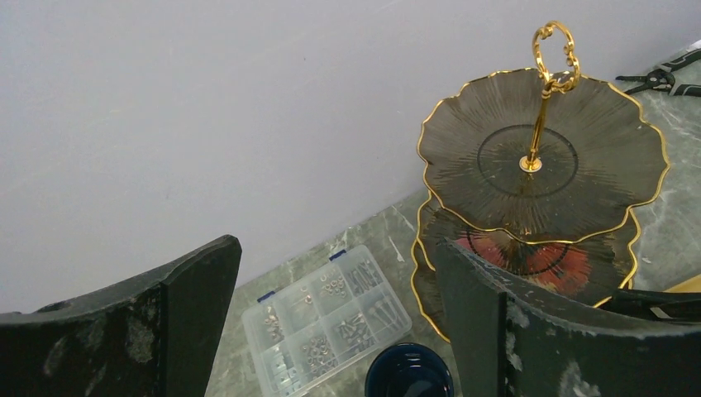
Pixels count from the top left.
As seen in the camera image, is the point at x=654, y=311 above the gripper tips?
No.
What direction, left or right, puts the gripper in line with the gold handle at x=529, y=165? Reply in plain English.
The side of the gripper that the gold handle at x=529, y=165 is on is the right.
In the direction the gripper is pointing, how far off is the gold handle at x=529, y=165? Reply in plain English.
The along-axis distance from the fingertips to the gold handle at x=529, y=165 works out to 12.4 cm.
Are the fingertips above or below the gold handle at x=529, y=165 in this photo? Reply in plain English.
The fingertips appear below the gold handle at x=529, y=165 in the photo.
